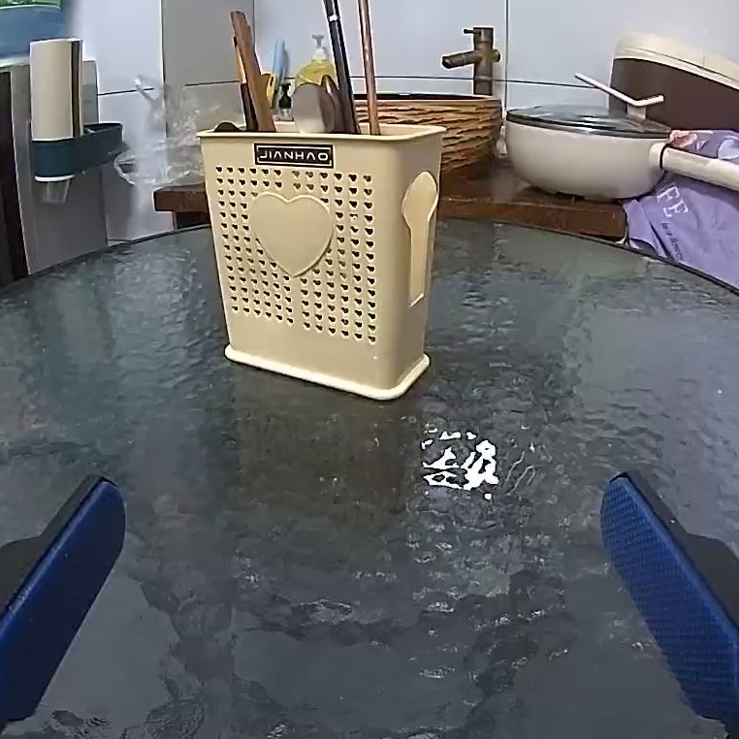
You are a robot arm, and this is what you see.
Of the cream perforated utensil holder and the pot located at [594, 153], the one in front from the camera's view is the cream perforated utensil holder.
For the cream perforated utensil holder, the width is 13.8 cm.
